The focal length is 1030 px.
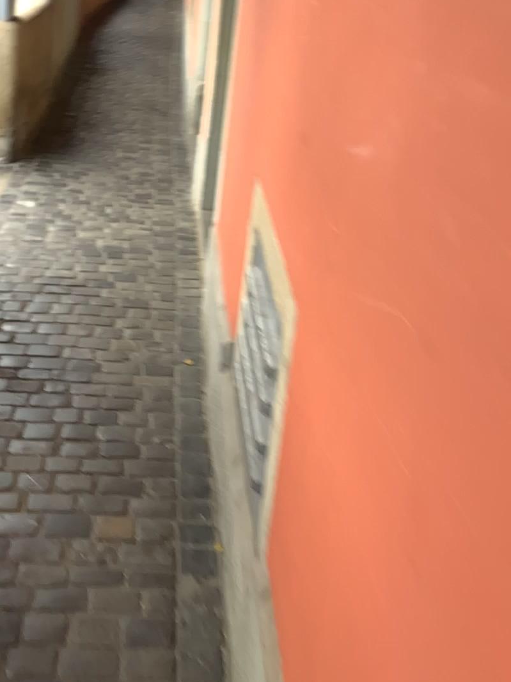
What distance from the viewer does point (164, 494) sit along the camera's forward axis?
2.52m

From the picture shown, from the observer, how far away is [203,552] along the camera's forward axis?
2316mm

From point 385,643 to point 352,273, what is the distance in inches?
17.1

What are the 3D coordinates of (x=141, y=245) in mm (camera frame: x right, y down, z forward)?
(-477, -399, 4259)

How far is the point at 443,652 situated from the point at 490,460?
0.17 m

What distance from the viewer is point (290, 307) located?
1.74 m

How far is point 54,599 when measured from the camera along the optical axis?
2114mm

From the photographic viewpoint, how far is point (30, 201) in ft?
15.4

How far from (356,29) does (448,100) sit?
1.57 ft

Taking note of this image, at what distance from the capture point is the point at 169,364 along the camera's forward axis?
10.6ft

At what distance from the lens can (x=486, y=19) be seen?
0.77 meters

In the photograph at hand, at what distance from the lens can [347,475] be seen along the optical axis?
3.87 ft

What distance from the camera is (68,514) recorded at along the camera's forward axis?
2.40 m

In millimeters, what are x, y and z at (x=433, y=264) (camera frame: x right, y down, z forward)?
(153, -66, 877)

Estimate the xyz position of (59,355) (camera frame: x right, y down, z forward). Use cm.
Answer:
(-61, 4, 322)

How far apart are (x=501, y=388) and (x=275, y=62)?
168 cm
